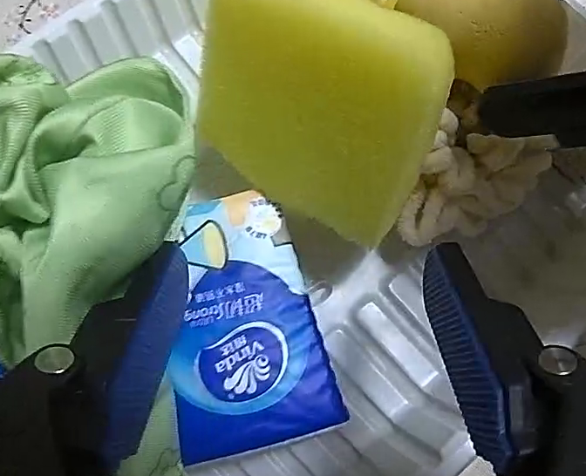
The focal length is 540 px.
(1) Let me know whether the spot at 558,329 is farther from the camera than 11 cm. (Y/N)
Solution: Y
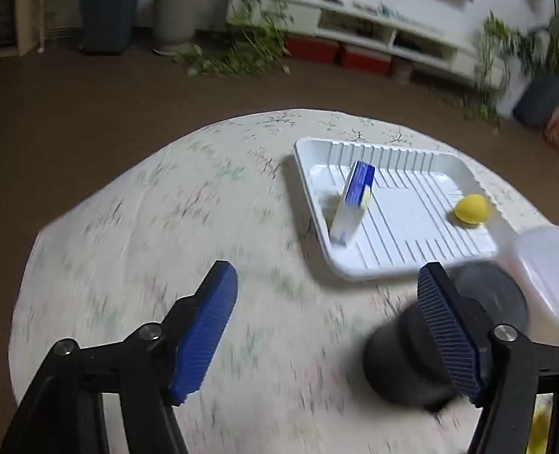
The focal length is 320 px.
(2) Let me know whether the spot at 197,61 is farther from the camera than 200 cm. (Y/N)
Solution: N
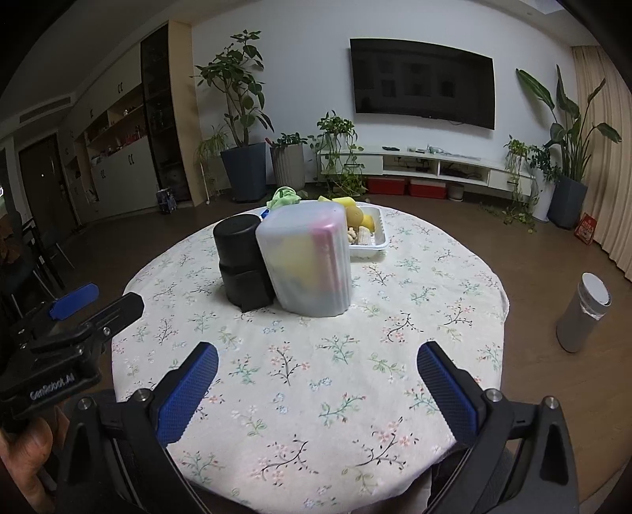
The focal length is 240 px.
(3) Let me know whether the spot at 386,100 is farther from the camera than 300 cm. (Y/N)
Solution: N
